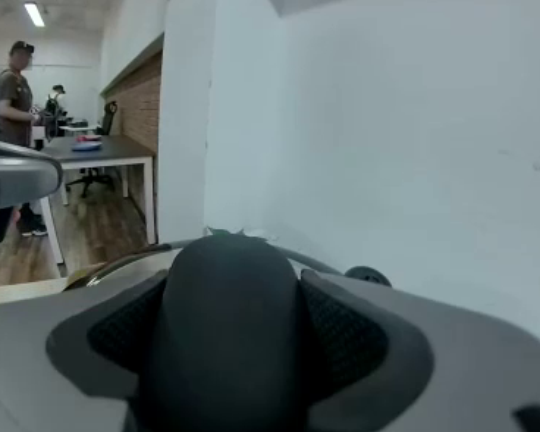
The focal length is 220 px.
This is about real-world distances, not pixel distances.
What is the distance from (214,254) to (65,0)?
4658 millimetres

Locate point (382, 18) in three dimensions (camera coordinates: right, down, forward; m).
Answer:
(0.225, -0.344, 0.292)

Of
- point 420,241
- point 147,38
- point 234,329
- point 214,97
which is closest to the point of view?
point 234,329

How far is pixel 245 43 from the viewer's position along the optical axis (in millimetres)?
408

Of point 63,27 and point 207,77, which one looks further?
point 63,27

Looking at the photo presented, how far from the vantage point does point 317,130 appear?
1.529ft

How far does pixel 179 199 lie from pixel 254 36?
1.613 ft

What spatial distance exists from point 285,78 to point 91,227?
6.752ft

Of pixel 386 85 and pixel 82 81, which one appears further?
pixel 82 81

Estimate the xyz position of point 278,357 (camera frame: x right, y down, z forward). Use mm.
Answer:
(4, 58, 88)

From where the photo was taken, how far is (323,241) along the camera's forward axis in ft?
1.736

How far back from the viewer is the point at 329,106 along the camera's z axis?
0.431 meters

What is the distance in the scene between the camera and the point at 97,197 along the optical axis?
83.29 inches

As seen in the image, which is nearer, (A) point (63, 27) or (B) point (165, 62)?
(B) point (165, 62)

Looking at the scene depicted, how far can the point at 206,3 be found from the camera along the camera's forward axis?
0.351 m

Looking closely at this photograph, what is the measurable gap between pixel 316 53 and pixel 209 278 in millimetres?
507

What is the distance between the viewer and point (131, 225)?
182.4 centimetres

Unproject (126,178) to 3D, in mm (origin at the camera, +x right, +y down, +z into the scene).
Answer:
(-1583, -359, 2139)

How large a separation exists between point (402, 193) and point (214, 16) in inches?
20.39

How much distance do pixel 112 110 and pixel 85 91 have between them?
7.587 feet

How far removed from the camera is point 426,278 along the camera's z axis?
0.380 metres

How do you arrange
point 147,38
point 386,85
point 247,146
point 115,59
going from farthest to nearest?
point 115,59
point 147,38
point 247,146
point 386,85

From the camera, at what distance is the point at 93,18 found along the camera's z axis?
2.213 meters
